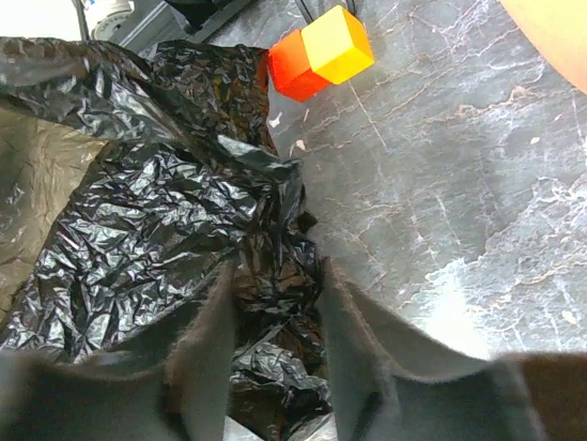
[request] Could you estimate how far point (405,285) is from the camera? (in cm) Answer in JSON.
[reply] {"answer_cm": 22.9}
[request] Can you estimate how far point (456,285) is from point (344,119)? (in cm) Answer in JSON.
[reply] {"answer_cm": 10.5}
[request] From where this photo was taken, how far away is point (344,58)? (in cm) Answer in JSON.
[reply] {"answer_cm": 23.4}
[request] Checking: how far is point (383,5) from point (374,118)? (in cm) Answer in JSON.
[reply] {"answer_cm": 6.0}
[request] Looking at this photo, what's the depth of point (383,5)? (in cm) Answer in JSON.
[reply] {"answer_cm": 24.5}
